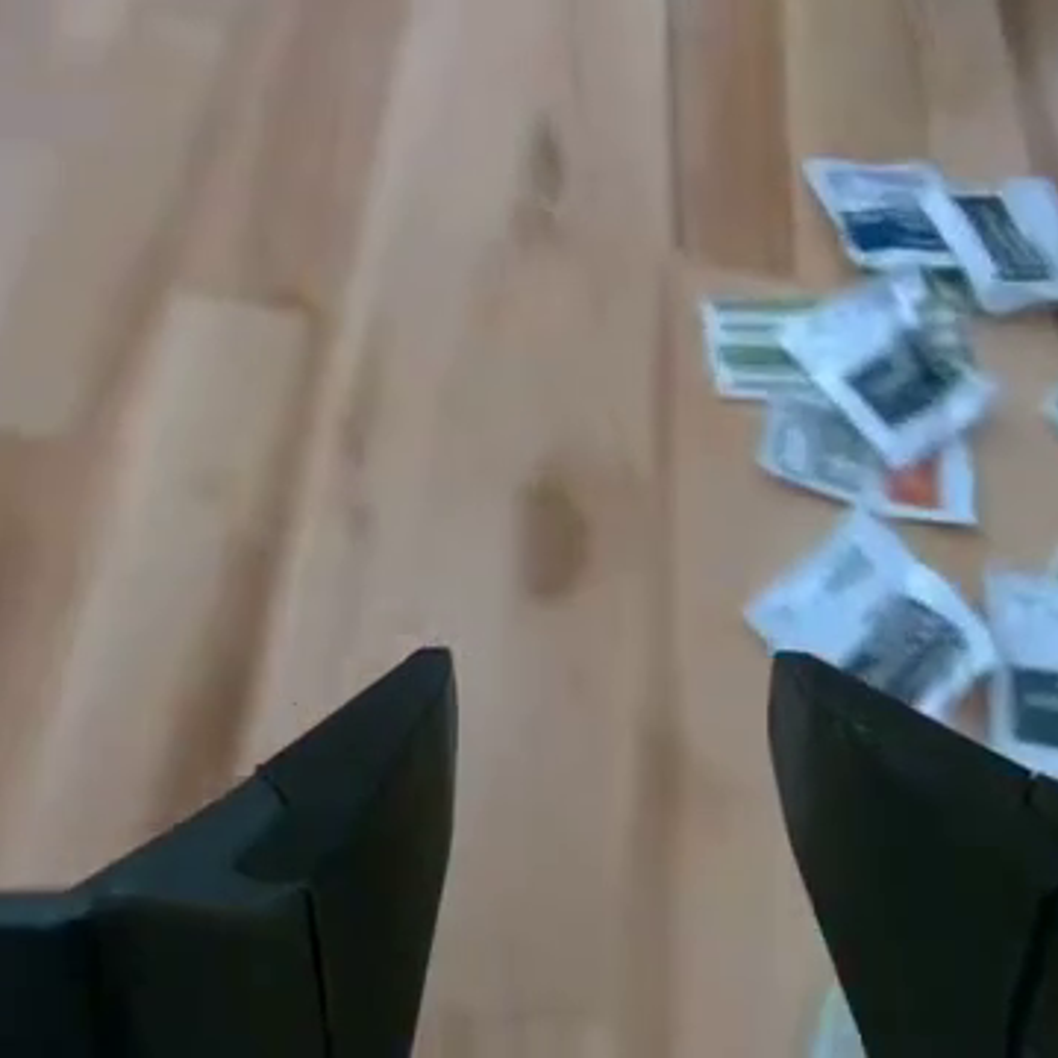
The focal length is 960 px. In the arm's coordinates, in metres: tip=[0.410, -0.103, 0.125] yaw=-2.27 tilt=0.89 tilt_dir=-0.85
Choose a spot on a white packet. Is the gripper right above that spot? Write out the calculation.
White packet: at (862, 606)
Where the gripper would land: (493, 885)
Offset right in the image: about 0.092 m
Offset up in the image: about 0.069 m
Image right, in the arm's axes = (cos(yaw), sin(yaw)) = (cos(-2.27), sin(-2.27)) = (-0.644, -0.765)
Image up, in the arm's axes = (-sin(yaw), cos(yaw)) = (0.765, -0.644)
Move = offset right * image right + offset up * image up = 0.092 * (-0.644, -0.765) + 0.069 * (0.765, -0.644) = (-0.006, -0.115) m
Goal = tip + move = (0.410, -0.103) + (-0.006, -0.115) = (0.404, -0.218) m
Length of the move = sqrt((-0.006)^2 + (-0.115)^2) = 0.115 m
Lined up (within 0.02 m)? 0.115 >= 0.02, so no
